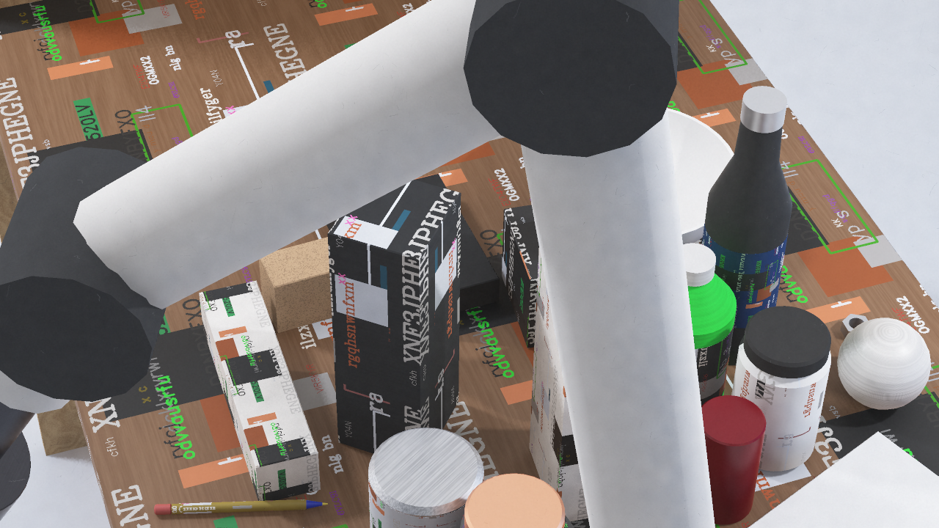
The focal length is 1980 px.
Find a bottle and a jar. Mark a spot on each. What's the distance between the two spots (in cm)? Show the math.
Bottle: pixel (751, 210), depth: about 138.2 cm
Jar: pixel (785, 380), depth: about 134.1 cm
Difference across the image: about 11.8 cm
Depth difference = 138.2 - 134.1 = 4.1 cm
Straight-line distance = sqrt(difference across the image^2 + depth difference^2) = sqrt(11.8^2 + 4.1^2) = 12.5 cm
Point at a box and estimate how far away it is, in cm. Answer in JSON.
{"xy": [297, 284], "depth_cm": 147.5}
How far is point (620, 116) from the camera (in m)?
0.743
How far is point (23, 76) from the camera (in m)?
1.724
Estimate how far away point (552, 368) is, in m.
1.304
